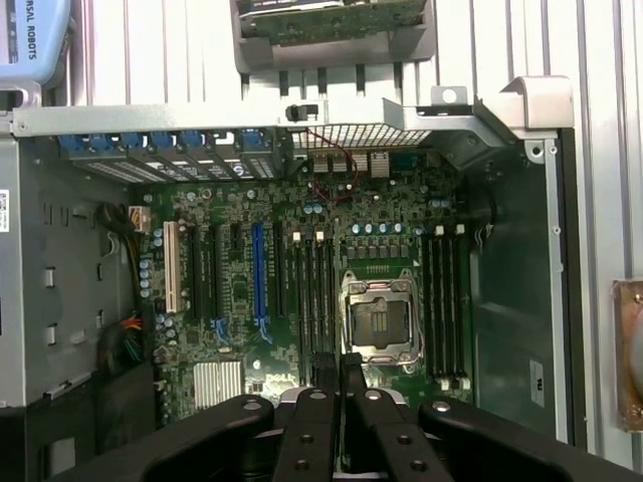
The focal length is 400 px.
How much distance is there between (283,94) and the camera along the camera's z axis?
411 millimetres

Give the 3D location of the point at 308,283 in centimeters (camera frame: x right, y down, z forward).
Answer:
(-1.1, 3.7, 38.5)

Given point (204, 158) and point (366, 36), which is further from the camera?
point (366, 36)

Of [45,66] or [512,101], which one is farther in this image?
[45,66]

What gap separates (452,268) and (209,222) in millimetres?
243

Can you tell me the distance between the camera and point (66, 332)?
0.917 ft

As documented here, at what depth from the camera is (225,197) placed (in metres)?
0.39

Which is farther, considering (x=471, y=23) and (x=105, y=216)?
(x=471, y=23)

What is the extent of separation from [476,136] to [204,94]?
0.28 meters

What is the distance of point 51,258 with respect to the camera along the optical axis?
26.6cm

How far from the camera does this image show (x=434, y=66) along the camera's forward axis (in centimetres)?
41.7

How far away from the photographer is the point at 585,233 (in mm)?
409

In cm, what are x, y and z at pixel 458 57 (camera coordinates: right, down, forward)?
(14.7, -20.0, 41.8)

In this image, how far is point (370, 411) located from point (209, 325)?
31.0cm

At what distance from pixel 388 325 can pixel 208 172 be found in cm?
22.1

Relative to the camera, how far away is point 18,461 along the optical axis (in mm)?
231

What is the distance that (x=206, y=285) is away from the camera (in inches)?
15.17

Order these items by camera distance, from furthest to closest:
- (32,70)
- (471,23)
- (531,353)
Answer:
(471,23)
(32,70)
(531,353)

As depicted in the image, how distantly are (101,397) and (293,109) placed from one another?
0.783 ft

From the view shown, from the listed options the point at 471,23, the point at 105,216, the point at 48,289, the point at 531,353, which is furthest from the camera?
the point at 471,23

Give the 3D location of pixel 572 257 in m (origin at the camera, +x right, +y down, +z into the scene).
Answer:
(0.156, 0.007, 0.243)

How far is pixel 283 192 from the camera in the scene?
0.39m

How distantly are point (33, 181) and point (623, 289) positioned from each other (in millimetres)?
520
